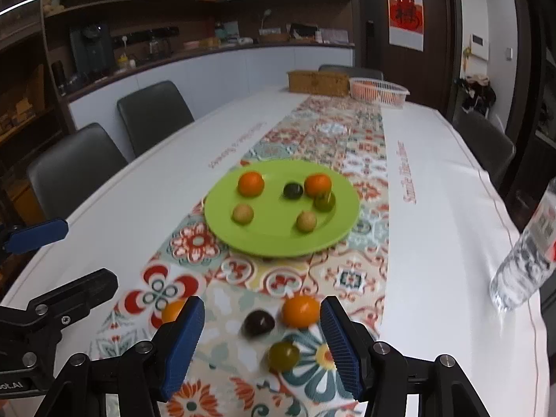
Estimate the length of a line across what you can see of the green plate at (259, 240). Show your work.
Actual span ≈ 21.7 cm
Opposite edges: (202, 208), (360, 208)
Span in the image = 360 − 202 = 158 px
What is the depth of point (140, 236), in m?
0.334
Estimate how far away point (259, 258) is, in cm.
28.7
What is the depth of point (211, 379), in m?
0.188
